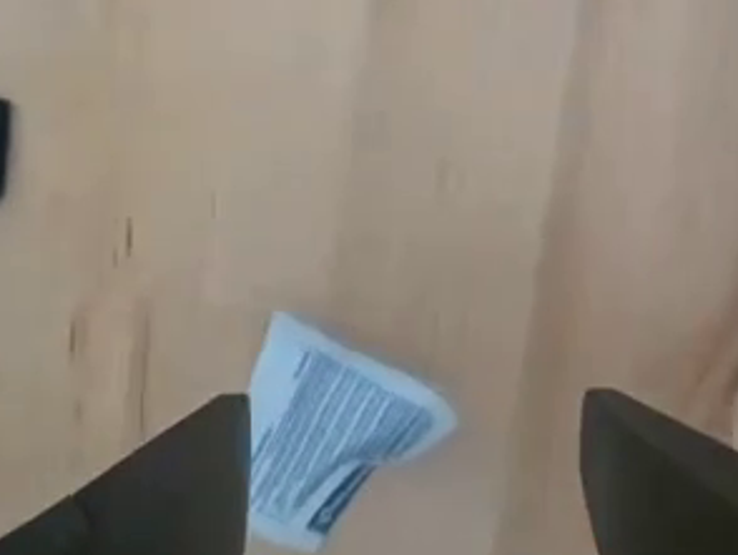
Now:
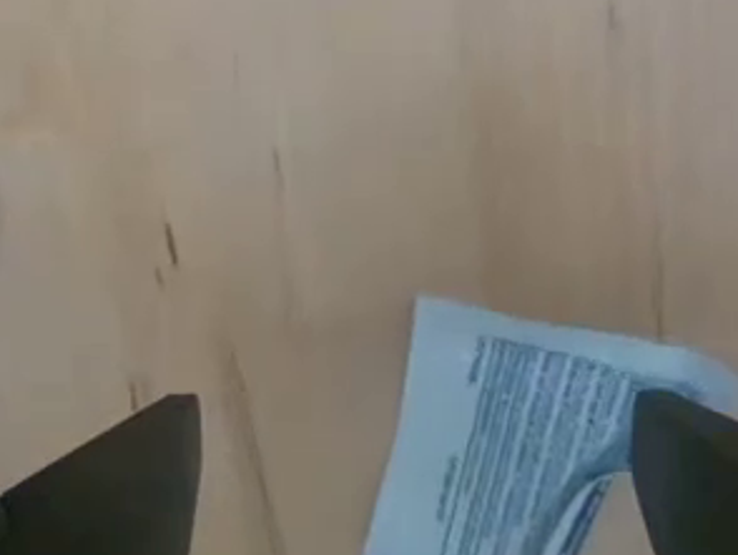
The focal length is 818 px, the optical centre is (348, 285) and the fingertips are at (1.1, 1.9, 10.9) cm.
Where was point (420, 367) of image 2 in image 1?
[266, 360]
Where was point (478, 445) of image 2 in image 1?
[287, 421]
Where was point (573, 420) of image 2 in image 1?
[350, 417]
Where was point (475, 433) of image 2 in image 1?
[288, 413]
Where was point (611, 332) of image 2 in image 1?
[389, 366]
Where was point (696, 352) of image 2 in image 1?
[437, 394]
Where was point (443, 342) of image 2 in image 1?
[284, 346]
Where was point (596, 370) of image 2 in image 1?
[373, 388]
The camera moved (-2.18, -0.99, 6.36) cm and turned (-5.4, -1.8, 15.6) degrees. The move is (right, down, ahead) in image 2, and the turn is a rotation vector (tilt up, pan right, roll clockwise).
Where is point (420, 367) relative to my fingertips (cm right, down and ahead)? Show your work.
Match in image 1: (266, 360)
Lens distortion: small
Without the rotation = (266, 360) rotated by (5.4, 1.8, -15.6) degrees = (305, 299)
Parallax in x = 305 - 420 = -115 px
Pixels from centre = 305 - 348 = -43 px
Depth = (focal length * move right - pixels from centre * move ahead) / parallax = (818 * (-2.18) - (-43) * 6.36) / (-115) = (-1783.24 - (-273.48)) / (-115) = -1509.76 / (-115) = 13.1 cm
Right of the camera = (x - centre x) * depth / focal length = (420 - 348) * 13.1 / 818 = 1.2 cm
Down from the camera = (y - centre y) * depth / focal length = (367 - 285) * 13.1 / 818 = 1.3 cm
From the fingertips = (right, down, depth) - fingertips = (1.2, 1.3, 13.1) - (1.1, 1.9, 10.9) = (0.1, -0.6, 2.2) cm
Between the fingers? no
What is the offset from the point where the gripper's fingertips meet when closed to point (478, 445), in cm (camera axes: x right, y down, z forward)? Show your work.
Match in image 1: (287, 421)
Lens distortion: small
Without the rotation = (287, 421) rotated by (5.4, 1.8, -15.6) degrees = (341, 351)
Parallax in x = 341 - 478 = -137 px
Pixels from centre = 341 - 348 = -7 px
Depth = (focal length * move right - pixels from centre * move ahead) / parallax = (818 * (-2.18) - (-7) * 6.36) / (-137) = (-1783.24 - (-44.52)) / (-137) = -1738.72 / (-137) = 12.7 cm
Right of the camera = (x - centre x) * depth / focal length = (478 - 348) * 12.7 / 818 = 2.0 cm
Down from the camera = (y - centre y) * depth / focal length = (445 - 285) * 12.7 / 818 = 2.5 cm
From the fingertips = (right, down, depth) - fingertips = (2.0, 2.5, 12.7) - (1.1, 1.9, 10.9) = (0.9, 0.6, 1.8) cm
Between the fingers? maybe
